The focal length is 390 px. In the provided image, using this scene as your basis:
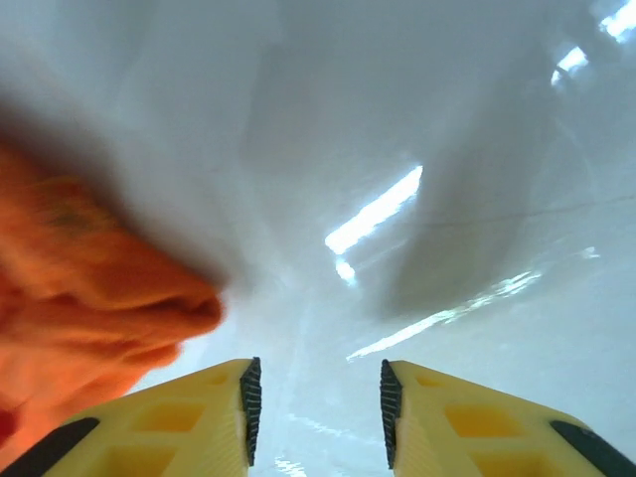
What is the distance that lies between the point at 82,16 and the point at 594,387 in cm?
14.6

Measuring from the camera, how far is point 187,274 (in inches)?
4.06

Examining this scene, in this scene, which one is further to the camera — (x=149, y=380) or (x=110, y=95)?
(x=149, y=380)

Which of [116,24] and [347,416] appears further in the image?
[347,416]

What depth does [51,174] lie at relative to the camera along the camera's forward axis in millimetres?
89

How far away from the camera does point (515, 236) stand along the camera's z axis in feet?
0.255

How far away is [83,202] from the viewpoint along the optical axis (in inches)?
3.53

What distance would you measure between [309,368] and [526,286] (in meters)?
0.072

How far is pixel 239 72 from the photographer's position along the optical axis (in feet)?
0.214

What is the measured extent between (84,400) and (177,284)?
0.228ft

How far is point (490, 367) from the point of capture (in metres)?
0.109

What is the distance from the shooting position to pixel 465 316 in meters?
0.097

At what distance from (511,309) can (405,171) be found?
0.046 m

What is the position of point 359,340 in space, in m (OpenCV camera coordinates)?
(0.012, 0.029, 0.113)

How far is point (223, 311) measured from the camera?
0.360 ft

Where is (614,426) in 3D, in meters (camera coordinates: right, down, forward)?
(0.091, 0.057, 0.118)

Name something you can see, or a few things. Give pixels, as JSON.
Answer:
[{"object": "orange cloth", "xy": [89, 308]}]
